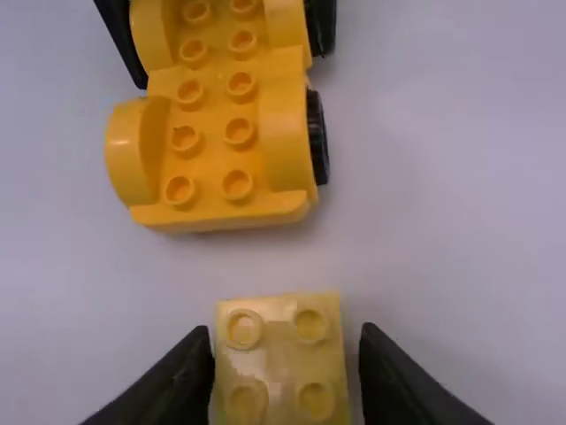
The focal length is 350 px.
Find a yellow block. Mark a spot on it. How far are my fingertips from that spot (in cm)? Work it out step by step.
Where the fingertips would meet: pixel (286, 343), depth ≈ 9.5 cm
Yellow block: pixel (209, 154), depth ≈ 10.2 cm
Forward = object depth − fingertip depth = 10.2 − 9.5 = 0.7 cm
Right of the fingertips ≈ -2.3 cm
Down from the fingertips ≈ -5.3 cm
Straight-line distance = √(forward² + right² + down²) = √(0.7² + (-2.3)² + (-5.3)²) = 5.8 cm
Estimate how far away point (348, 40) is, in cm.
13.7
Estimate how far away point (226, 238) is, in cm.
11.7
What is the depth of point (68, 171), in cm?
13.2
